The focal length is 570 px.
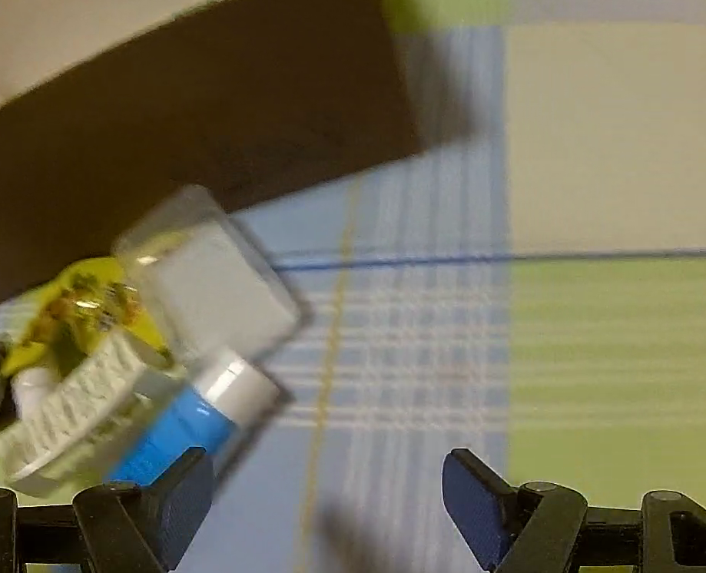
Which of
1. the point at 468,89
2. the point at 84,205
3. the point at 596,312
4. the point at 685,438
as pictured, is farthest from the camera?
the point at 468,89

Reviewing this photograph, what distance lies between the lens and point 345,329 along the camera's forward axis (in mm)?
249

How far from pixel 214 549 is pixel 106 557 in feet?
0.521

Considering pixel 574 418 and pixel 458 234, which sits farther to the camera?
pixel 458 234

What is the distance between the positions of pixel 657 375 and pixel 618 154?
0.115 metres

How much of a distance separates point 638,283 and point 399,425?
11.7 centimetres

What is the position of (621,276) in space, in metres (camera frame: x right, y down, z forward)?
(0.114, -0.006, 0.226)

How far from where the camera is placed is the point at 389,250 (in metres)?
0.264

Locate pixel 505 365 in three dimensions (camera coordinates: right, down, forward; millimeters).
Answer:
(60, 31, 221)

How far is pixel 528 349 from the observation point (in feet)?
0.728

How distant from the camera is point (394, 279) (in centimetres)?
25.5

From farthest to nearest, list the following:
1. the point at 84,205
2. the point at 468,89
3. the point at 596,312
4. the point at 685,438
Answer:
1. the point at 468,89
2. the point at 84,205
3. the point at 596,312
4. the point at 685,438

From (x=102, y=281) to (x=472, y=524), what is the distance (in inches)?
9.98

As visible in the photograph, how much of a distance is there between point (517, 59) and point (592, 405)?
20.5cm

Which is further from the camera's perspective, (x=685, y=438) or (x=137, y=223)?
(x=137, y=223)

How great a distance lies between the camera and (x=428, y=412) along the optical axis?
0.220 m

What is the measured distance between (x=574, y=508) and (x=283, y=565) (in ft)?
0.489

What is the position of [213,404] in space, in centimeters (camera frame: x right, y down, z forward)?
(-5.4, 4.6, 21.7)

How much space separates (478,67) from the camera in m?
0.311

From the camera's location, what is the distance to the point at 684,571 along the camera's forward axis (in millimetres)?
61

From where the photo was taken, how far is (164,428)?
0.732ft

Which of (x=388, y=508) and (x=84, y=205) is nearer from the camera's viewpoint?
(x=388, y=508)

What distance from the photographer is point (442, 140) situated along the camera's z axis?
0.949 feet
